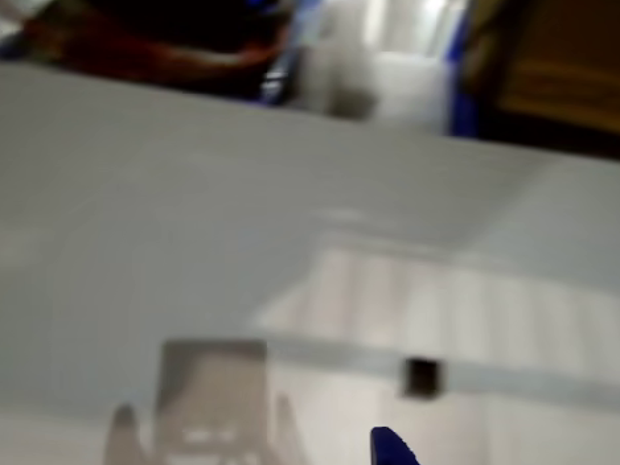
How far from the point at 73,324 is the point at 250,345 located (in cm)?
9.1

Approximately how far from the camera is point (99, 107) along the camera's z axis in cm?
34.5

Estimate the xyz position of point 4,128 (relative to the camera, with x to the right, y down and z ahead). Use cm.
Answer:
(-21.1, -7.3, 33.4)

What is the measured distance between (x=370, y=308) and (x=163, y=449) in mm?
116

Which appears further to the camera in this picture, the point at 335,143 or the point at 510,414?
the point at 335,143

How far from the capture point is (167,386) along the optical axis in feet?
0.747

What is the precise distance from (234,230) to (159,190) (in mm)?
59

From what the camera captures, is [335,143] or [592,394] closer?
[592,394]

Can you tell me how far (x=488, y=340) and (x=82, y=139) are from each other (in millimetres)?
290

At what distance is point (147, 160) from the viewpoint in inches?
12.39

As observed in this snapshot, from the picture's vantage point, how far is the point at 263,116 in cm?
33.9

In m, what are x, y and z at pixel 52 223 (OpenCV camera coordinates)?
(-0.151, -0.006, 0.286)

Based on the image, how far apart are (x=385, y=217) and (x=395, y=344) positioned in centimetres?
8.2

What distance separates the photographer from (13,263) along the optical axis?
0.886ft

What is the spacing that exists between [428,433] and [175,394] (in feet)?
0.389

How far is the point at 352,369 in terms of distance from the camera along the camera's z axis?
9.07 inches

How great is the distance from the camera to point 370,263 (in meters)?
0.265

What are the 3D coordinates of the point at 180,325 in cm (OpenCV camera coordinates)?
(-6.6, 4.7, 24.6)

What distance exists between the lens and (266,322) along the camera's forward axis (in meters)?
0.245

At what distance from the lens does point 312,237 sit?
0.276 m
